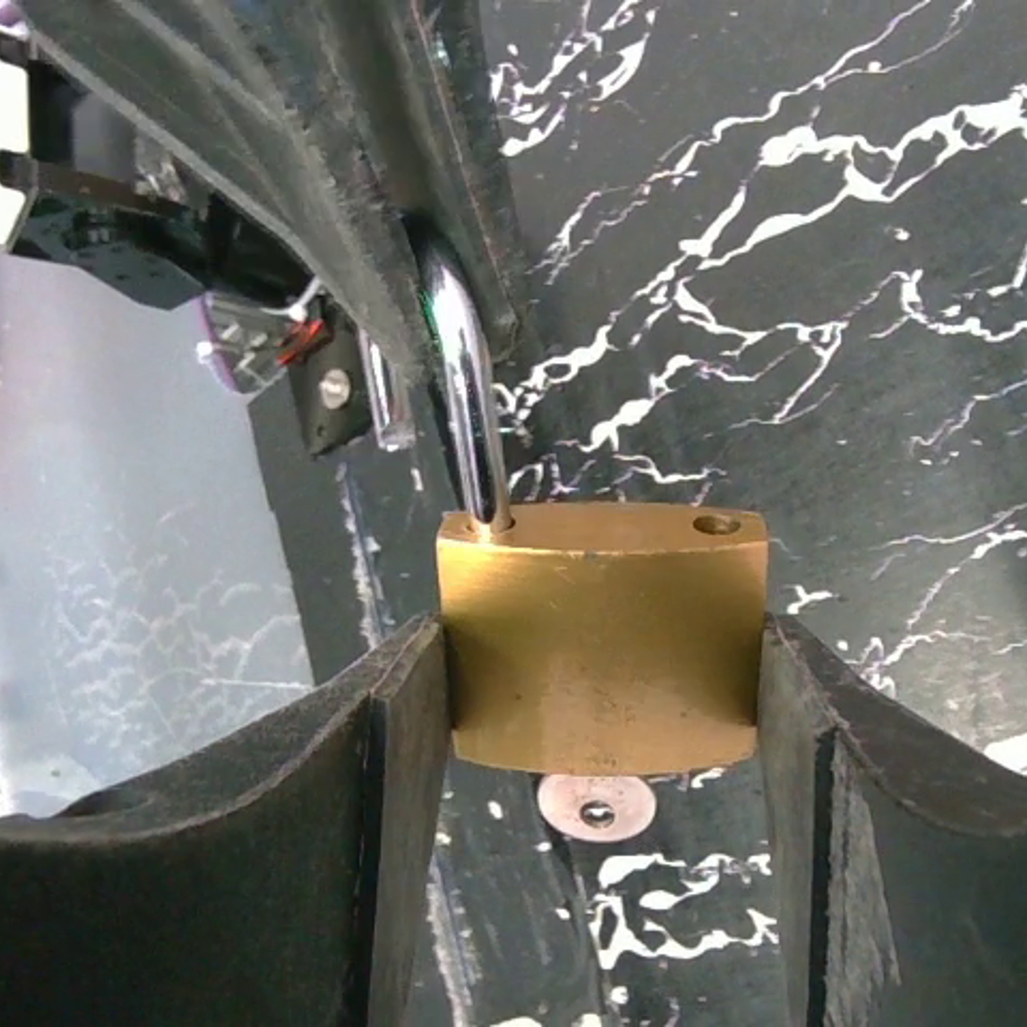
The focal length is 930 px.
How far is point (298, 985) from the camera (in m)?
0.074
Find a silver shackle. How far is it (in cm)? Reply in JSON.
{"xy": [448, 298], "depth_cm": 12.0}
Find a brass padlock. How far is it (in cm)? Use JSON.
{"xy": [598, 593], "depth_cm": 13.1}
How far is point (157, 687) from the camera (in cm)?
54.0
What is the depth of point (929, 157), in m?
0.301
